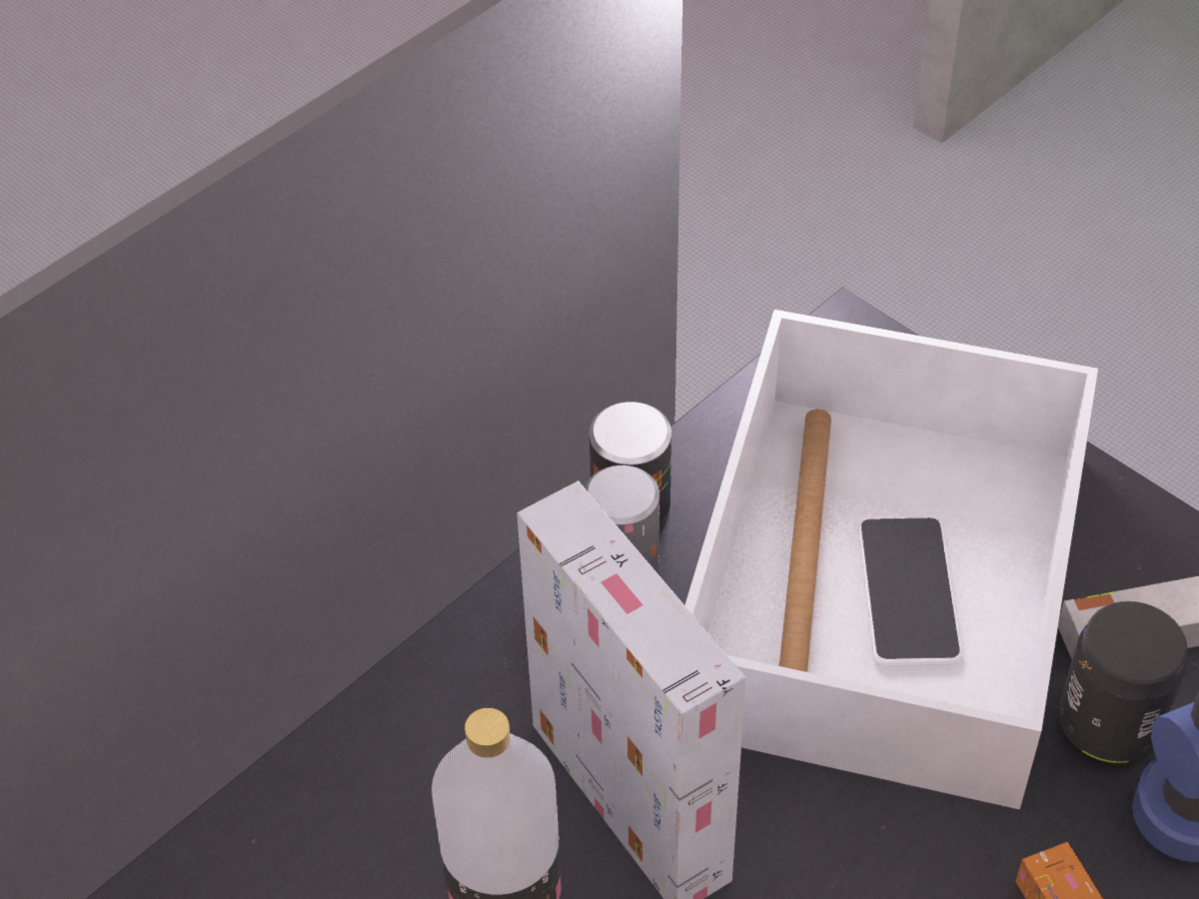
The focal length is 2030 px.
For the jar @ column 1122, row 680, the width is 0.3 feet.
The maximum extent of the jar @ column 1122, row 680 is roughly 0.5 feet.
